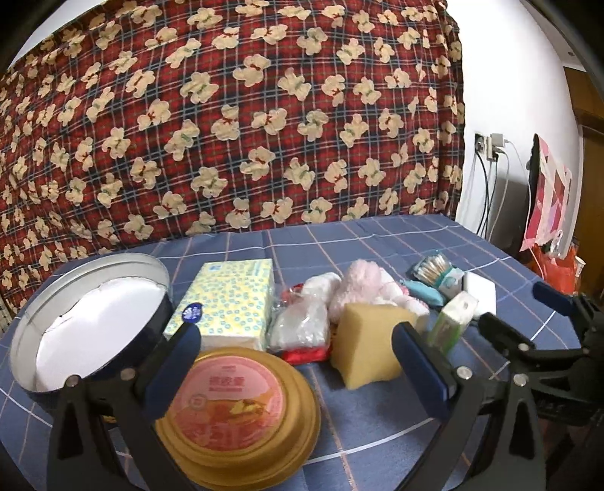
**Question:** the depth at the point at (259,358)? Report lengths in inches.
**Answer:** 6.2 inches

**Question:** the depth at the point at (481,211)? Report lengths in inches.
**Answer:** 26.4 inches

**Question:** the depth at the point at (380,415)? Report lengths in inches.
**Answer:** 5.8 inches

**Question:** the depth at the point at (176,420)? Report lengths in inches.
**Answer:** 4.1 inches

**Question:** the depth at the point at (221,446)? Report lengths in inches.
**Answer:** 3.7 inches

